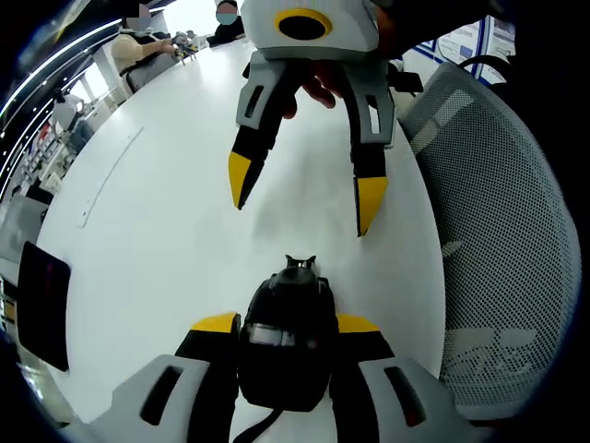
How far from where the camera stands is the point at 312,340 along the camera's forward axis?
72mm

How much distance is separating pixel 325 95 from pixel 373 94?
0.064m

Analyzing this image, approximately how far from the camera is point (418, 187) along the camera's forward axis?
203 mm

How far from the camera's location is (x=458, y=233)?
0.587 feet

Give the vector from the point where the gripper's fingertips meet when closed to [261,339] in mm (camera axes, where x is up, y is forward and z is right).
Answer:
(10, -44, -16)

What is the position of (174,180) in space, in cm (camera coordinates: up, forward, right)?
(6.3, 23.7, -16.6)

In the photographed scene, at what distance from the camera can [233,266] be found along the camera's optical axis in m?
0.176

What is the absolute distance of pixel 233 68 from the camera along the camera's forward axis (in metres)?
0.477

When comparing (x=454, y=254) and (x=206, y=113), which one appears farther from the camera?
(x=206, y=113)

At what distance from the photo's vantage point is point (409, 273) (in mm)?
161

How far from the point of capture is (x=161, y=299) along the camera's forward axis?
0.160 metres

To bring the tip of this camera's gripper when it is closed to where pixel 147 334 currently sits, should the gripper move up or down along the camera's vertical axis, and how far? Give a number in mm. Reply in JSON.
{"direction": "down", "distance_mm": 58}

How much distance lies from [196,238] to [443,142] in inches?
14.28

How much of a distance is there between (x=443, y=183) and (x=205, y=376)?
32.1 cm

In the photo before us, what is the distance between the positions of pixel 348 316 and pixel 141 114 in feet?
2.383

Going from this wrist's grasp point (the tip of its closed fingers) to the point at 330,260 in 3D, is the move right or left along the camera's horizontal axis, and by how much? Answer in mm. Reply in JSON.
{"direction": "right", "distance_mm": 32}

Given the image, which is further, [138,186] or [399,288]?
[138,186]

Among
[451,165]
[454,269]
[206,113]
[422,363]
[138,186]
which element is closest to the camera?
[422,363]

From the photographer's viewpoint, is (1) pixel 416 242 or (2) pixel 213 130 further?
(2) pixel 213 130

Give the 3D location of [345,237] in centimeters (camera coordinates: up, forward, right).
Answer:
(-1.2, 18.2, 5.2)

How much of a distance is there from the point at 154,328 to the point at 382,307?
0.742ft

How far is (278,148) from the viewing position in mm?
246

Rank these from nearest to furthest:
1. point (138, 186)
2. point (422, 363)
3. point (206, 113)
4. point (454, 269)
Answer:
point (422, 363)
point (454, 269)
point (138, 186)
point (206, 113)

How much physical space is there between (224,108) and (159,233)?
0.273 metres

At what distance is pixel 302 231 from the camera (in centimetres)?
18.8

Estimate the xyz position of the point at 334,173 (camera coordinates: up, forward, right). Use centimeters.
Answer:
(5.9, 21.9, 5.0)

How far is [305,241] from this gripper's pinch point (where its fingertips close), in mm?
81
